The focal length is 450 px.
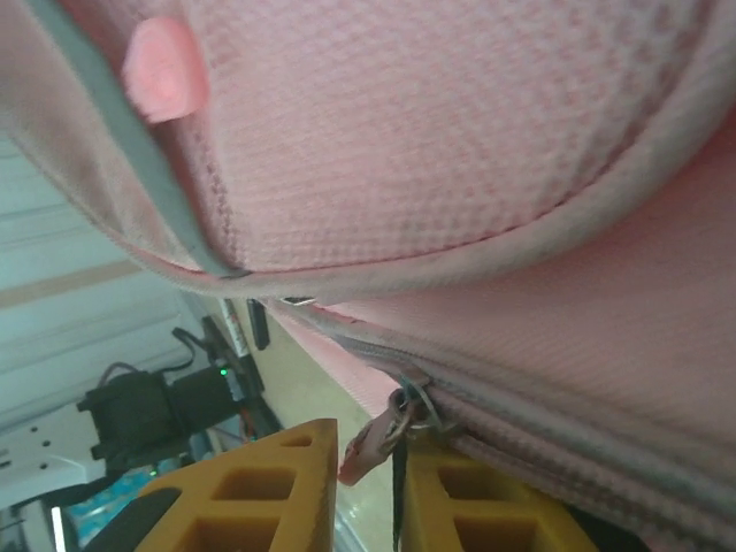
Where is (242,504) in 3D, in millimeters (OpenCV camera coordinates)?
(-17, 31, 60)

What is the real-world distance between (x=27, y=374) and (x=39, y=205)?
0.921ft

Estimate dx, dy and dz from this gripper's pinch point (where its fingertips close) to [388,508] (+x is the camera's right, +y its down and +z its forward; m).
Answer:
(0.010, 0.103, 0.170)

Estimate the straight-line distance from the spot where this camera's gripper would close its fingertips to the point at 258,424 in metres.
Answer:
0.405

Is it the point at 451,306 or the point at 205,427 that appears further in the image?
the point at 205,427

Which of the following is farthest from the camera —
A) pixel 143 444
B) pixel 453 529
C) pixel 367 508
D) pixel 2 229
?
pixel 2 229

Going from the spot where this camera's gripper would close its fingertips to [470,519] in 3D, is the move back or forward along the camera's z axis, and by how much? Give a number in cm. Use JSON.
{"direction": "back", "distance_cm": 3.5}

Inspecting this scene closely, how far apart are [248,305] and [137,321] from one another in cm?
46.1

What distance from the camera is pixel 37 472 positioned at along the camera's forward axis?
1.227 ft

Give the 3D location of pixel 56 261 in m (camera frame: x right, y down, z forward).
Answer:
(-0.427, -0.018, 0.607)

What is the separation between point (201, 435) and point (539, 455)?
470 millimetres

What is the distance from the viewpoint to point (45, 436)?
397mm

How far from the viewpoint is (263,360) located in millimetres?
406

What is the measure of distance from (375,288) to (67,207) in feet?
2.128

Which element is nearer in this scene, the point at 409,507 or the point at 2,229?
the point at 409,507

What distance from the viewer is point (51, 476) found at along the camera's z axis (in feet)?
1.231

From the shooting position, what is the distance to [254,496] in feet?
0.240

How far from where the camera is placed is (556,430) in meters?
0.062

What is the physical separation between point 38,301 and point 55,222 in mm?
127

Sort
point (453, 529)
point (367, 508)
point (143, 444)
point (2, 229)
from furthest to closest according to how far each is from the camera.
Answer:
point (2, 229) > point (143, 444) > point (367, 508) > point (453, 529)

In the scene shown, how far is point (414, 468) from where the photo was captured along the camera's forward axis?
7.0cm

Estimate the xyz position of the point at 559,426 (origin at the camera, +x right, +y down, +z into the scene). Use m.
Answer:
(0.026, 0.021, 0.061)

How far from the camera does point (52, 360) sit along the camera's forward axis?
2.225ft

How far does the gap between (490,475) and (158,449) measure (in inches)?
16.96

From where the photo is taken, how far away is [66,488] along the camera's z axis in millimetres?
381

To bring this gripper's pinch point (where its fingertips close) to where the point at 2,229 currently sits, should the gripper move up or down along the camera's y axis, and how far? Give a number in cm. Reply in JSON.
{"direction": "up", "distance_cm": 9.2}
